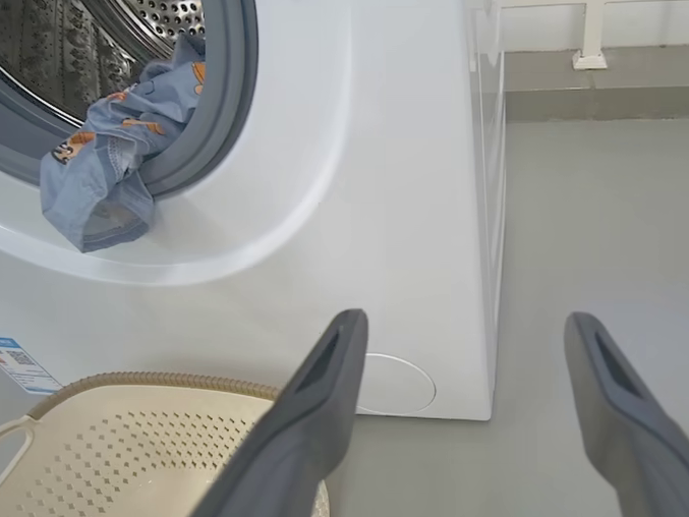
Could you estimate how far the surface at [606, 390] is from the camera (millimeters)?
70

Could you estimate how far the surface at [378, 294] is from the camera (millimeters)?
419

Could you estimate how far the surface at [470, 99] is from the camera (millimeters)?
286

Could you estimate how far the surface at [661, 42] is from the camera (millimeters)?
945

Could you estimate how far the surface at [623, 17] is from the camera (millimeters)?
940

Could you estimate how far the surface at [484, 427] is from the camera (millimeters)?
524

